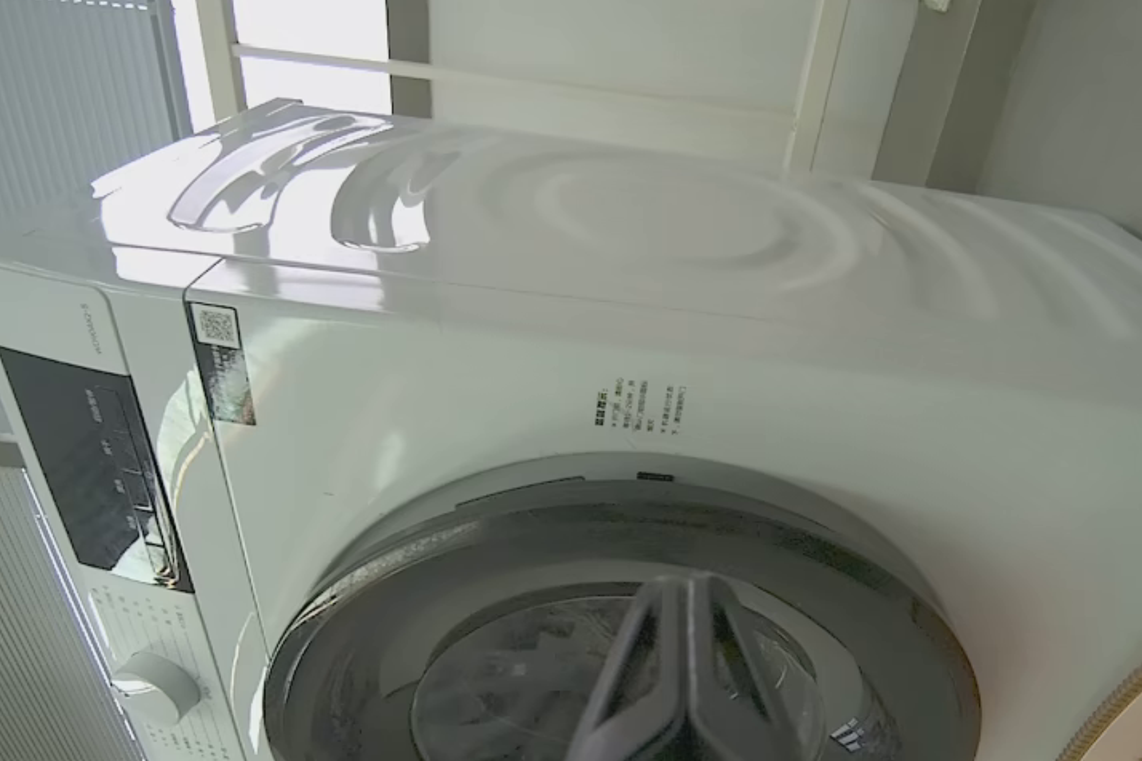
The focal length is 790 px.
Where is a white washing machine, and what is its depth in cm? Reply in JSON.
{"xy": [439, 374], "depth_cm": 39.5}
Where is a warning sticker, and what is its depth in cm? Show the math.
Position in the image: (218, 331)
Edge pixels: (210, 305), (232, 423)
Apparent size = sqrt((232 - 210)^2 + (423 - 305)^2) = 120 px
True size ≈ 6.2 cm
Depth = focal length * true size / apparent size = 790 * 6.2 / 120 = 40.8 cm
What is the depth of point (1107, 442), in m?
0.414
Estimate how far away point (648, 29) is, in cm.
106.2
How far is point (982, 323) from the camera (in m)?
0.456
